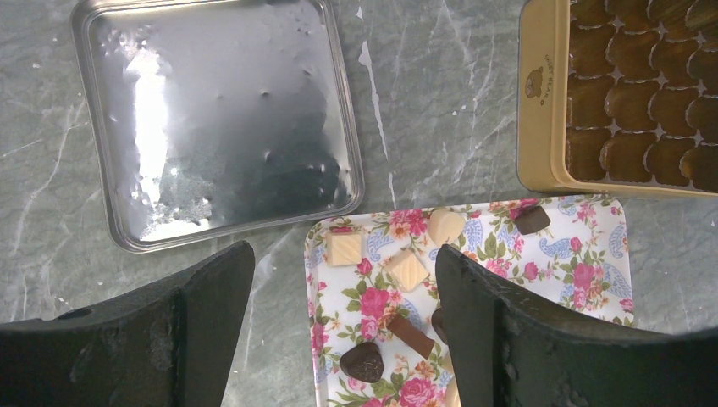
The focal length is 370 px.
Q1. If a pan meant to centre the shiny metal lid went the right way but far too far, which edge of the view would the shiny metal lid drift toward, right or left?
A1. right

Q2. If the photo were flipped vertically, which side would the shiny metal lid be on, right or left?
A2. left

